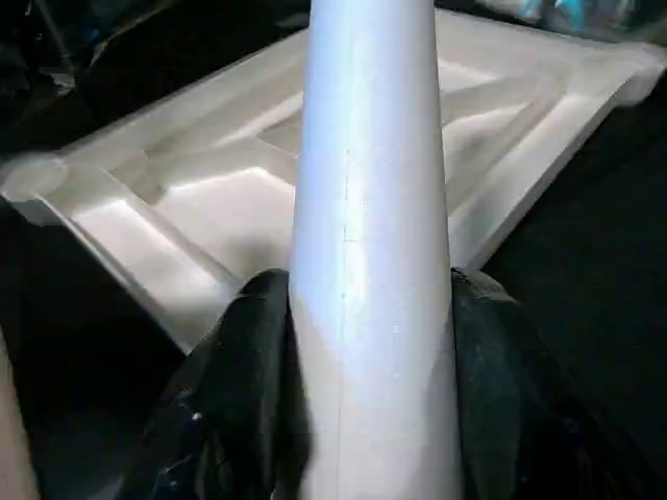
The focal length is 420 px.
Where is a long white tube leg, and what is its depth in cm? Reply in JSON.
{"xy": [369, 286], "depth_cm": 9.0}
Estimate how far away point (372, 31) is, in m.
0.107
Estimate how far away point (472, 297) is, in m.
0.089
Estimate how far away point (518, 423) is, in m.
0.067
